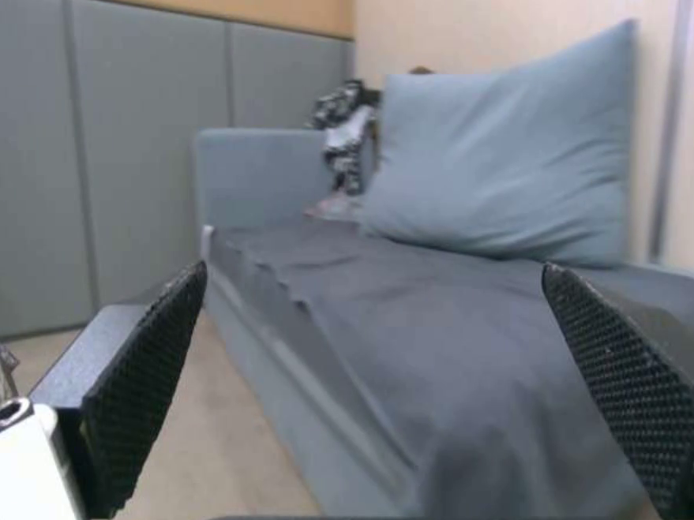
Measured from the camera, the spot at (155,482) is 0.73 m away.
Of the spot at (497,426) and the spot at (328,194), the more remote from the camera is the spot at (328,194).
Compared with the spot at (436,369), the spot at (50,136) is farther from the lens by 0.96 m.
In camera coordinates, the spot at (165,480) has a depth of 0.74 m.
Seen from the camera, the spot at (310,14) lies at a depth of 1.71 m.
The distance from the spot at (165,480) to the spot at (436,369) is 0.61 m.
